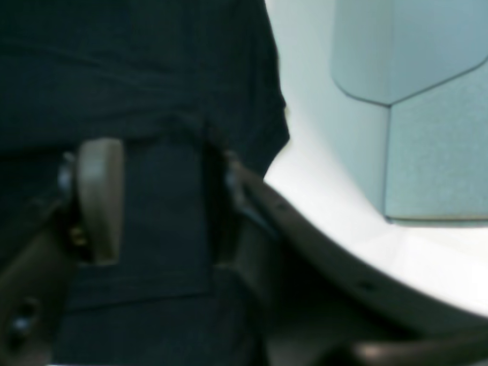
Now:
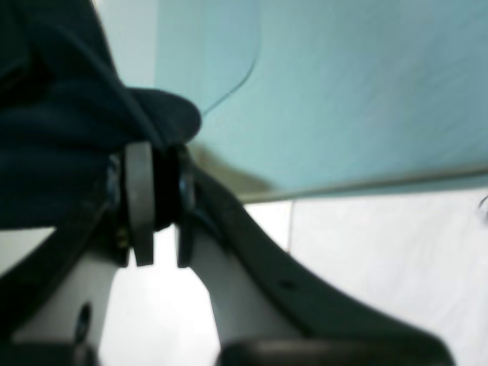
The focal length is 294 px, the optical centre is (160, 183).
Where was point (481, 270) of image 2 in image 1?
out of view
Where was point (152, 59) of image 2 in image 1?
[324, 49]
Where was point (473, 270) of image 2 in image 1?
out of view
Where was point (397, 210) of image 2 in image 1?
out of view
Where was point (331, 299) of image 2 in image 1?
on the gripper
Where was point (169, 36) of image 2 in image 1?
[341, 24]
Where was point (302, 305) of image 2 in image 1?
on the gripper
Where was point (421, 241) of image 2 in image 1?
out of view
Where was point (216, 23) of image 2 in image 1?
[401, 10]
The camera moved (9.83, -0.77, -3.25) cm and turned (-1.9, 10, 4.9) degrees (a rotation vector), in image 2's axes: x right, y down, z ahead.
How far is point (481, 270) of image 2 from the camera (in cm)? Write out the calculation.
Same point in image 1: out of view, so can't triangulate
Depth by eye ≈ 45.9 cm
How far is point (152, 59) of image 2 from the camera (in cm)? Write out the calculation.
Same point in image 1: (324, 49)
Lens distortion: small
Without the rotation = (324, 49) rotated by (1.9, -10, -4.9) degrees = (253, 37)
Shift in x = 253 - 152 = 101 px
Pixels from centre = 253 - 160 = 93 px
Depth = (focal length * move right - pixels from centre * move ahead) / shift = (294 * 9.83 - 93 * (-3.25)) / 101 = (2890.02 - (-302.25)) / 101 = 3192.27 / 101 = 31.6 cm
